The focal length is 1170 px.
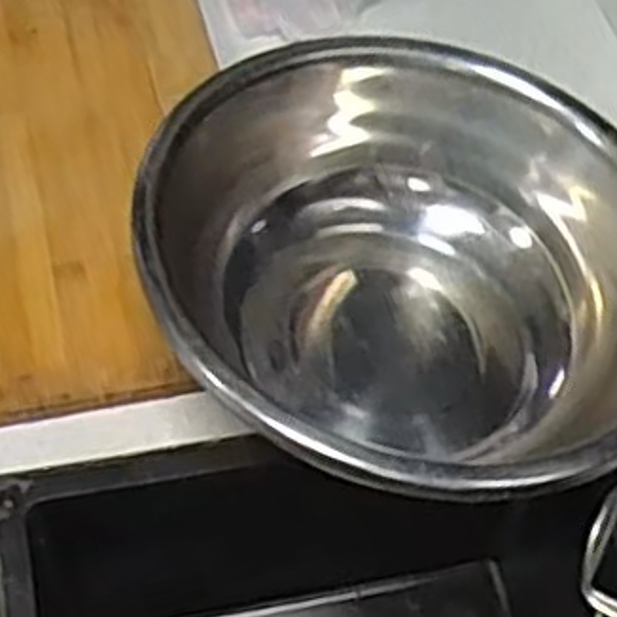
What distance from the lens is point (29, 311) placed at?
77.2cm

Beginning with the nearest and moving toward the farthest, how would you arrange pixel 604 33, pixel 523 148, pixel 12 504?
pixel 12 504, pixel 523 148, pixel 604 33

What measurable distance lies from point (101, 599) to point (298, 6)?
0.50m

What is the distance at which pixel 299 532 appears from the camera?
0.79 m

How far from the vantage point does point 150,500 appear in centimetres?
73.2

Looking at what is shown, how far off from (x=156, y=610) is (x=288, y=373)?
21.2cm

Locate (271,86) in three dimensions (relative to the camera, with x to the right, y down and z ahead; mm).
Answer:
(-24, -146, 778)

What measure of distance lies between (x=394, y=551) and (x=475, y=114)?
1.031ft

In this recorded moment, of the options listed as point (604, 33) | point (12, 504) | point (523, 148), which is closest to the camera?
point (12, 504)

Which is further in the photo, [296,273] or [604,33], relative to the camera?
[604,33]

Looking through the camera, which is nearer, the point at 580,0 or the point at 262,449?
the point at 262,449

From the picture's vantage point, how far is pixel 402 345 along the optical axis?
0.77m

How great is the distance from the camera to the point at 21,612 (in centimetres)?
67.1

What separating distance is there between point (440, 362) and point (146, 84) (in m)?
0.32

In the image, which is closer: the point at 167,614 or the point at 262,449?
the point at 262,449

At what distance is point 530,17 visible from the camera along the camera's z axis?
3.491 feet

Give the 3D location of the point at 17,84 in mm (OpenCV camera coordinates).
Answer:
(-221, -171, 894)

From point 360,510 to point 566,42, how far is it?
49.3 centimetres

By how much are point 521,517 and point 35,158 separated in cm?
44.9

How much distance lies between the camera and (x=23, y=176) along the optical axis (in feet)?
2.77

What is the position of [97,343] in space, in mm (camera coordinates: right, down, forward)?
(-135, 22, 744)

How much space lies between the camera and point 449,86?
799 mm

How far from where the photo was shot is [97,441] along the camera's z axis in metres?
0.73
